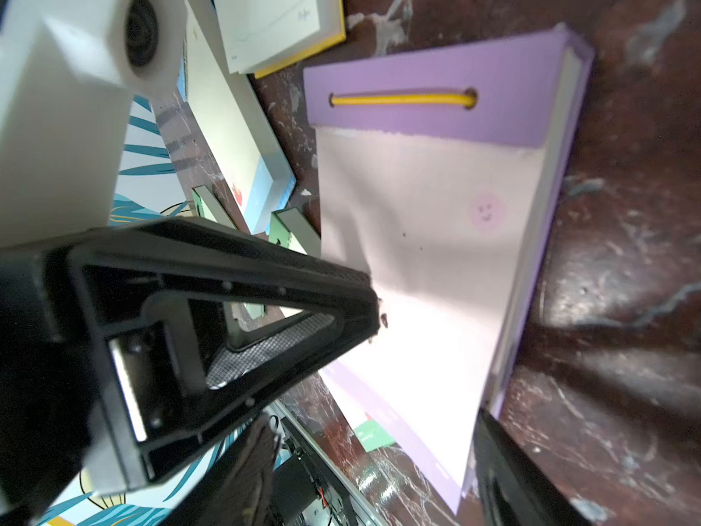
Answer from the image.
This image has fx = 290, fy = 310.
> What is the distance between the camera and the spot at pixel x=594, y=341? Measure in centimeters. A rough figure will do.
~8cm
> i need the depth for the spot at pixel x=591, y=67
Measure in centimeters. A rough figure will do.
~6cm
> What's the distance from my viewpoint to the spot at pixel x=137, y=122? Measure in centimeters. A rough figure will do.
~57cm
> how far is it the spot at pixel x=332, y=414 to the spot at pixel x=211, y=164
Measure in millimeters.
~284mm
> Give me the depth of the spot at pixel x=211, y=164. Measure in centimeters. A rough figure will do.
~34cm
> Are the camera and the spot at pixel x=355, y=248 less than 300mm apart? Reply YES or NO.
YES
